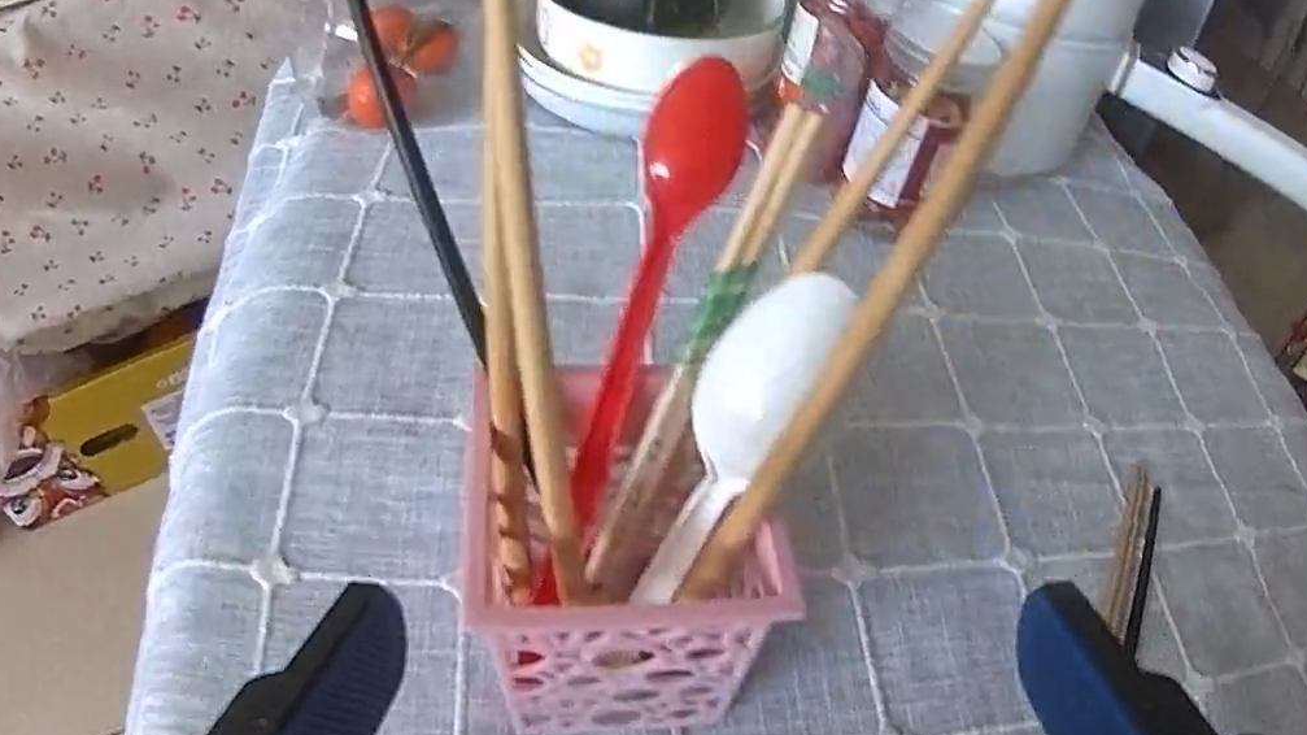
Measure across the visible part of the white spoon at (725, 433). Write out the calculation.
Physical span ≈ 2.0 cm
Opposite edges: (692, 412), (764, 459)
Span in the image = √((764 − 692)² + (459 − 412)²) = 86 px
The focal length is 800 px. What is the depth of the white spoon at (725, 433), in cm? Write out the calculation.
Distance = focal length × physical span / span in the image = 800 × 2.0 / 86 = 18.6 cm
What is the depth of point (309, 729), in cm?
7.8
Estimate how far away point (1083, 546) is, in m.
0.314
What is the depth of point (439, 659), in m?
0.244
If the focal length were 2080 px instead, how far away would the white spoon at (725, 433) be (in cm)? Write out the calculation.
Distance = focal length × physical span / span in the image = 2080 × 2.0 / 86 = 48.4 cm
